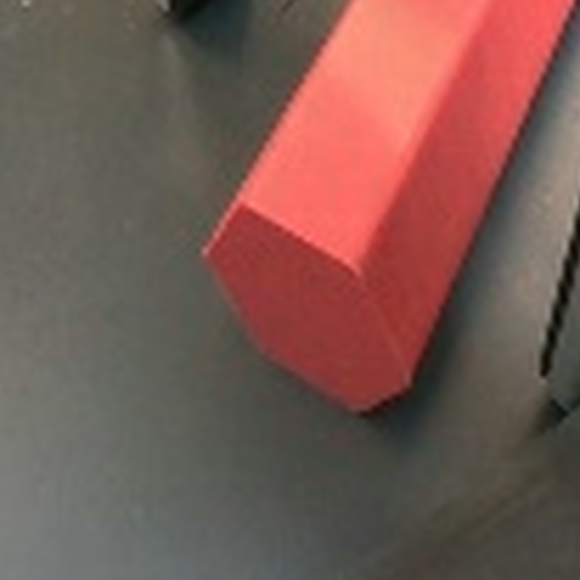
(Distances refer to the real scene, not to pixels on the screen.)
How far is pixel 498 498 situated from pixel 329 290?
2.9 cm

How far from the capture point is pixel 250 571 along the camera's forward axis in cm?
12.3

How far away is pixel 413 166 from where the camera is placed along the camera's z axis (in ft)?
0.377

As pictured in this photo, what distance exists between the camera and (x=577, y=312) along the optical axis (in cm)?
11.8

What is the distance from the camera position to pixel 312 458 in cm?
13.0

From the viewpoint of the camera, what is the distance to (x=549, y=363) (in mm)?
126

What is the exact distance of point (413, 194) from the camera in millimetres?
115

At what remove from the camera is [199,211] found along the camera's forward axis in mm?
151

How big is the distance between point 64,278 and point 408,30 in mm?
64

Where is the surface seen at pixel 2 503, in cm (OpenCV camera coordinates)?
(-4.2, 2.4, 13.1)

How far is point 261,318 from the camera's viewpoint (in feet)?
0.418

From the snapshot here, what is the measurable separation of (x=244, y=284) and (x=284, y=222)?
0.58 inches

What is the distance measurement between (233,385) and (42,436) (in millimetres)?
30

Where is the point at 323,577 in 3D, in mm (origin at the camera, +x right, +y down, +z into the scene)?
(5, 30, 122)

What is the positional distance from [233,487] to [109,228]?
0.043 meters

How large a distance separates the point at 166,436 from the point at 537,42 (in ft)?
0.241

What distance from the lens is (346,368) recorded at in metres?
0.124

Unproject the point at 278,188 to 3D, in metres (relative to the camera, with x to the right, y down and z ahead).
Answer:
(-0.001, -0.010, 0.113)
